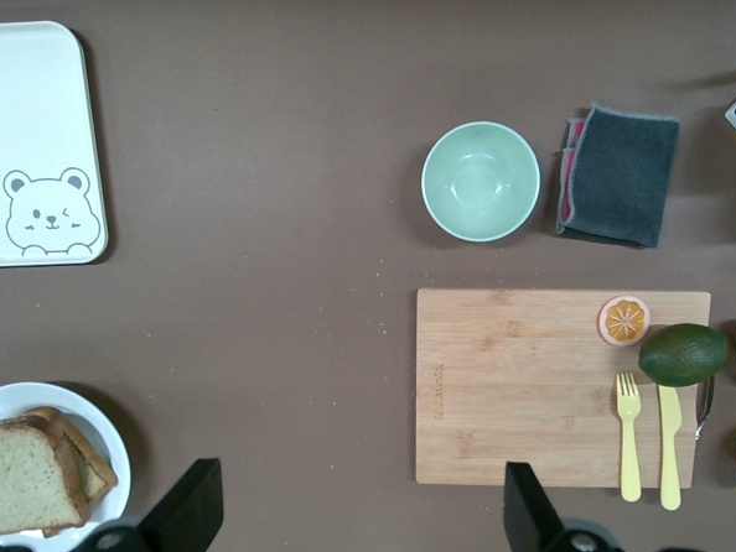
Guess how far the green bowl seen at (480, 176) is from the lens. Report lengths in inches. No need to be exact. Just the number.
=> 21
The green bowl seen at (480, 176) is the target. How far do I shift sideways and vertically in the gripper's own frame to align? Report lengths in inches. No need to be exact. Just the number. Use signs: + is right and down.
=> (4, -6)
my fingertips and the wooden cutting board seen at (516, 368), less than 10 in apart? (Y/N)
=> N
